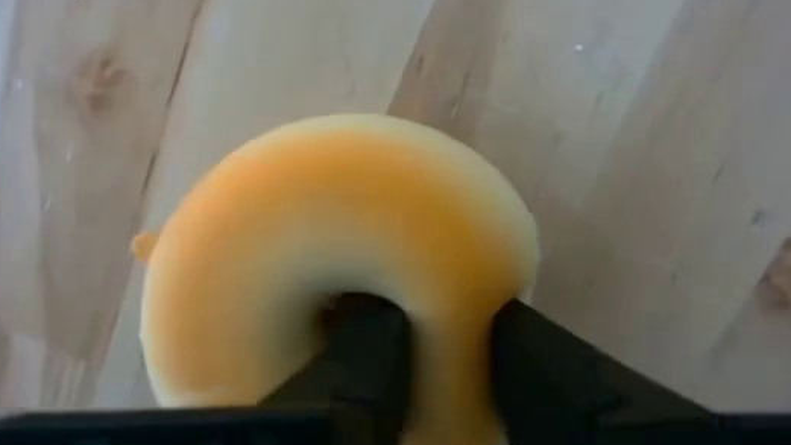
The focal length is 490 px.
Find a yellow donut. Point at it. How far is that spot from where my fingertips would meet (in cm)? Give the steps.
Where the fingertips would meet: pixel (452, 312), depth ≈ 11.0 cm
Yellow donut: pixel (352, 204), depth ≈ 8.8 cm
Ahead = object depth − fingertip depth = 8.8 − 11.0 = -2.2 cm
Right of the fingertips ≈ -2.0 cm
Down from the fingertips ≈ -2.3 cm
Distance = √(ahead² + right² + down²) = √((-2.2)² + (-2.0)² + (-2.3)²) = 3.8 cm
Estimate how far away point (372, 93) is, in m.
0.11
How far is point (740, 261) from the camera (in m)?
0.11
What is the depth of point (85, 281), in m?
0.13
